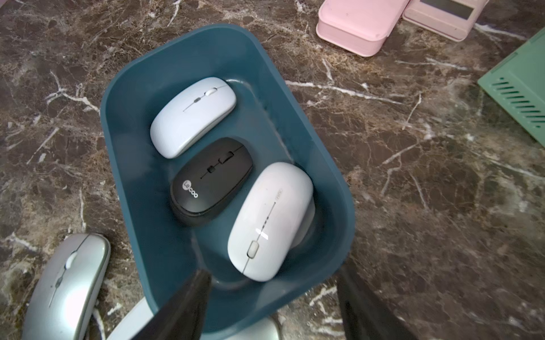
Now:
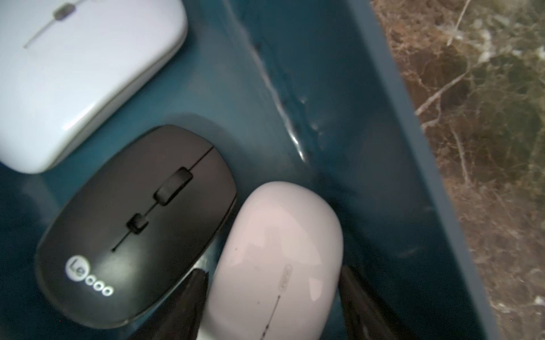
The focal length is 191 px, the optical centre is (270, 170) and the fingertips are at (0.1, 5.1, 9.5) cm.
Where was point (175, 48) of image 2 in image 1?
[231, 109]
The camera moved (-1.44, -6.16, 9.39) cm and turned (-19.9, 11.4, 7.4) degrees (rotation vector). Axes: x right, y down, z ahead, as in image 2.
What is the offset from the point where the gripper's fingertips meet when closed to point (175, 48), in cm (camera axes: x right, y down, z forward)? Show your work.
In image 1: (231, 109)
Lens distortion: small, but non-square pixels can throw off triangulation
Depth ≈ 9.0 cm
Right of the camera ≈ -4.5 cm
Down from the camera ≈ -5.4 cm
Offset = (right, down, depth) - fingertips = (-4.5, -5.4, 9.0) - (0.1, 5.1, 9.5) = (-4.6, -10.5, -0.5) cm
If I closed now, would that point be between the fingertips? no
